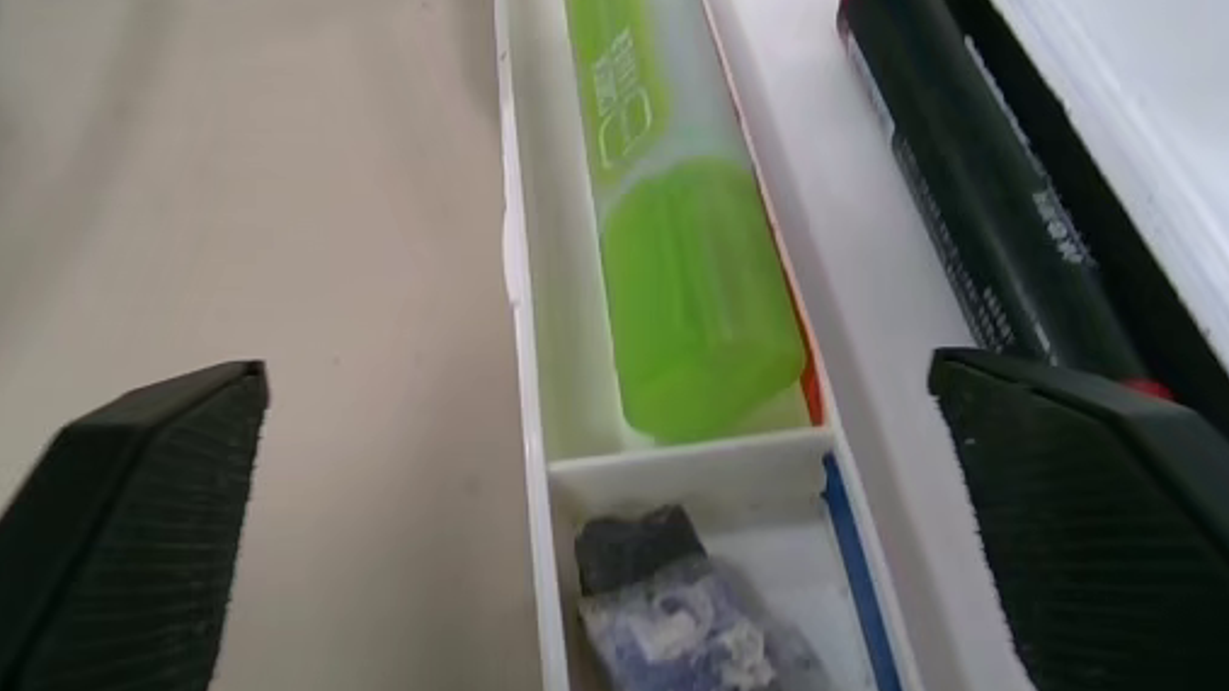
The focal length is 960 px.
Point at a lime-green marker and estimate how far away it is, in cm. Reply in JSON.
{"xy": [701, 321], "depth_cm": 13.1}
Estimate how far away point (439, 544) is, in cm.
14.2
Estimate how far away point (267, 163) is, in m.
0.199
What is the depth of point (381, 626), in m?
0.135
